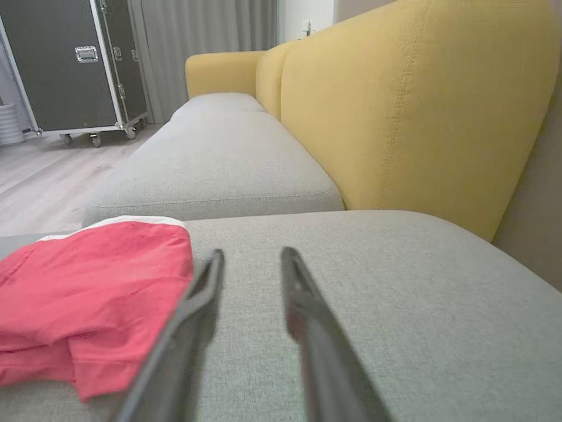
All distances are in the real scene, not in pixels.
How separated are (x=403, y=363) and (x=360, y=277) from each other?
0.095m

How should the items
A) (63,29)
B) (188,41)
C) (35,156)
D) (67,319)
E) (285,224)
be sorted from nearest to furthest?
(67,319), (285,224), (63,29), (35,156), (188,41)

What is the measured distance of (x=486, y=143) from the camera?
541 mm

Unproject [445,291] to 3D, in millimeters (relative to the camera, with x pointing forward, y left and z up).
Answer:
(279, -152, -75)

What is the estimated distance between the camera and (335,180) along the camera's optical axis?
0.715 meters

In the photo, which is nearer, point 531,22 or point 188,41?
point 531,22

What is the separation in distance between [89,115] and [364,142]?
2.413 metres

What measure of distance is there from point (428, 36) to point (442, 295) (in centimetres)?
40.4

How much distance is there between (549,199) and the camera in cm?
55.9

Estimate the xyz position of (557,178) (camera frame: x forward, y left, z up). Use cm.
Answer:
(54.7, -48.4, 5.6)

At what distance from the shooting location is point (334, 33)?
2.660 ft

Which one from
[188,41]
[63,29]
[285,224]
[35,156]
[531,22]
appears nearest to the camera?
[285,224]

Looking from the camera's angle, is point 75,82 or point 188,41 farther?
point 188,41

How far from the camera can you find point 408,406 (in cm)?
17.5

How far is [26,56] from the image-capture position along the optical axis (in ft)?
6.378

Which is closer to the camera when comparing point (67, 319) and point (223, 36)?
point (67, 319)

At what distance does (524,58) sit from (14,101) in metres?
3.891

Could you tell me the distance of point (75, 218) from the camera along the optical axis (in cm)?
117.2

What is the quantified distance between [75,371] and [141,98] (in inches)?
127.16

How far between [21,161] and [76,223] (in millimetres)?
1427

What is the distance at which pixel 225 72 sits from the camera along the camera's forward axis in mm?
2480

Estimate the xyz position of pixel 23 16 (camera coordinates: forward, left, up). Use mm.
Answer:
(1849, 1785, 1372)

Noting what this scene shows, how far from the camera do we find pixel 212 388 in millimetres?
173
